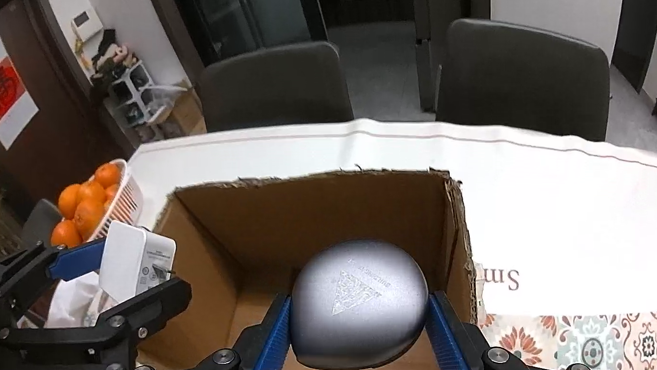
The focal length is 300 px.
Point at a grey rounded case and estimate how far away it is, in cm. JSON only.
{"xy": [360, 305], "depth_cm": 10.2}
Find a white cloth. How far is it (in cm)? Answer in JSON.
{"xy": [547, 199], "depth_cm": 32.6}
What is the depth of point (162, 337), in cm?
19.3
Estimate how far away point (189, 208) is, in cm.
23.5
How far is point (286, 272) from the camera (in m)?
0.316
